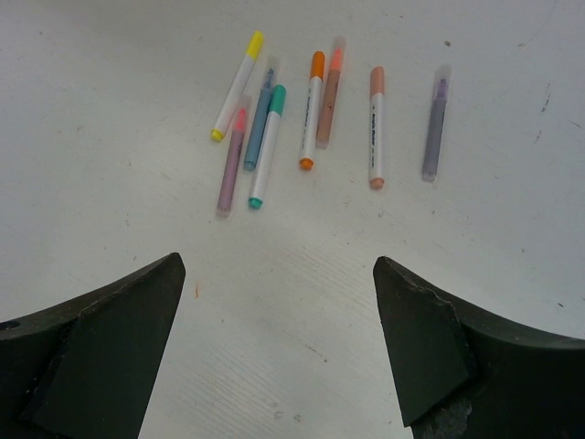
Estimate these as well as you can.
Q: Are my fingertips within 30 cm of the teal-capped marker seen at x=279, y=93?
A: yes
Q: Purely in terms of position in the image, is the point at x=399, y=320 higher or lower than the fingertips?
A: lower
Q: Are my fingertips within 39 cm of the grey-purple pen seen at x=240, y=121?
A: yes
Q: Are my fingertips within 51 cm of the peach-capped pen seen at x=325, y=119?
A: yes
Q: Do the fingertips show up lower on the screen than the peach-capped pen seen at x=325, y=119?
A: yes
